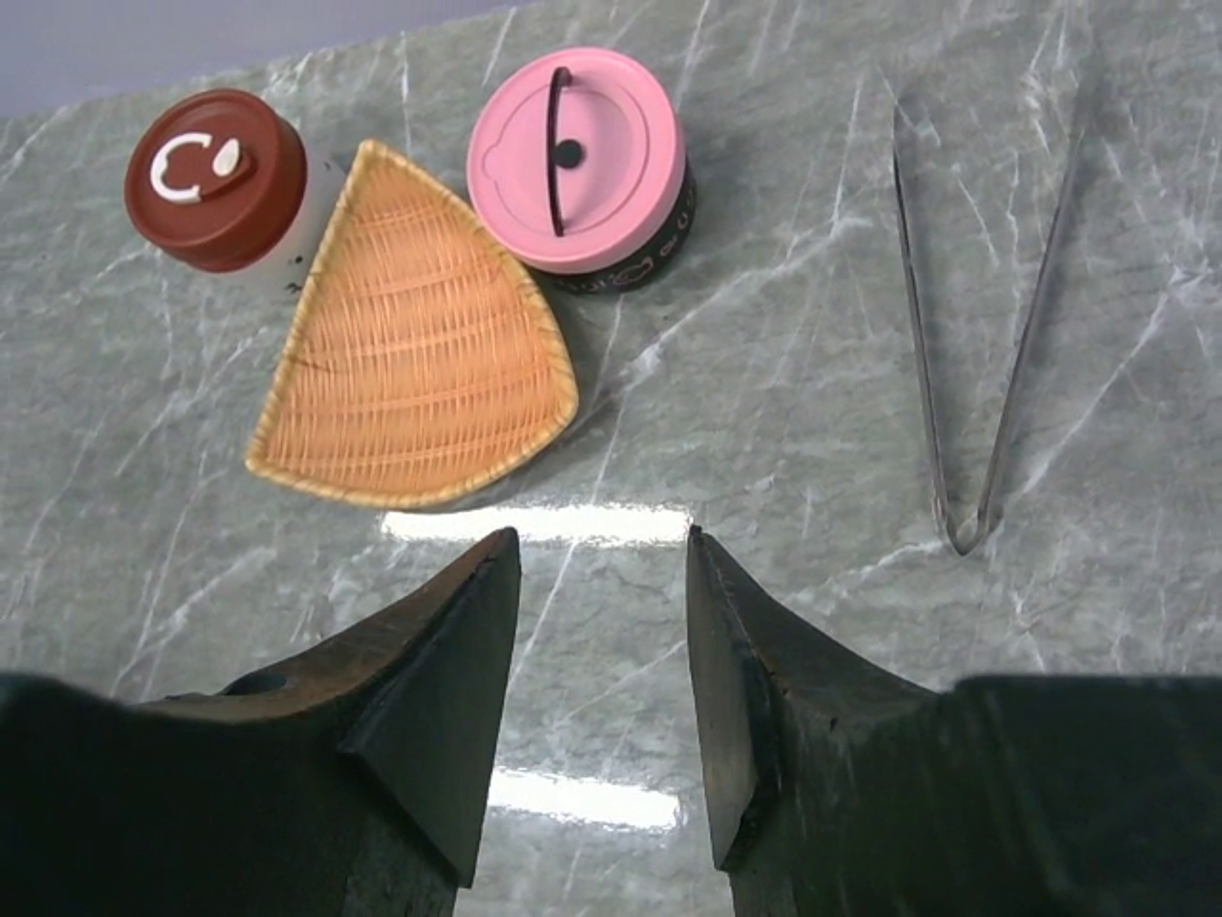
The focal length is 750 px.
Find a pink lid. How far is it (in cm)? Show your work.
Pixel: (617, 195)
Edge pixels: (498, 239), (656, 81)
Span in pixels = sqrt((656 - 498)^2 + (239 - 81)^2) = 223 px
Actual span ≈ 11.9 cm
Depth = focal length * actual span / span in pixels = 750 * 11.9 / 223 = 40.0 cm
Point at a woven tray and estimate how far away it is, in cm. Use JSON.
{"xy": [426, 381], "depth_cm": 49.7}
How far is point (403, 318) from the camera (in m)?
0.505
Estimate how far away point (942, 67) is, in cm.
43.8
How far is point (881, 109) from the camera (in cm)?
44.4
